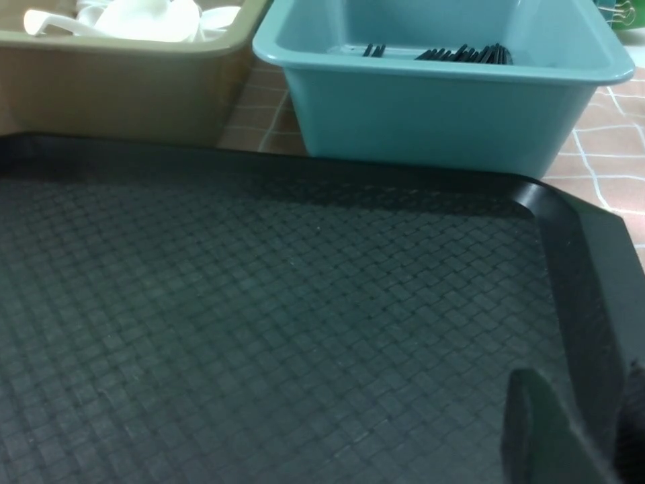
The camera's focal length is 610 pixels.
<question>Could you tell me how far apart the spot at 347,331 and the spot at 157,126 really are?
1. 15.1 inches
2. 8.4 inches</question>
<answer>2</answer>
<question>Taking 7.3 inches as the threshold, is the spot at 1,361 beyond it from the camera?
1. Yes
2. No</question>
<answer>1</answer>
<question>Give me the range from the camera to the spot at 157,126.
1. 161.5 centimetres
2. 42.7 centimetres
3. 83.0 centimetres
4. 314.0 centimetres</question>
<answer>2</answer>
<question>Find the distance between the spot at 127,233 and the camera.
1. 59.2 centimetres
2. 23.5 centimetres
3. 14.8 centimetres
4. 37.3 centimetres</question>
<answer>4</answer>
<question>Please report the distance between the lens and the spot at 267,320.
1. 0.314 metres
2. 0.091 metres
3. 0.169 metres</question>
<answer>1</answer>
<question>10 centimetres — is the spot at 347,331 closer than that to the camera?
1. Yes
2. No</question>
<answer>2</answer>
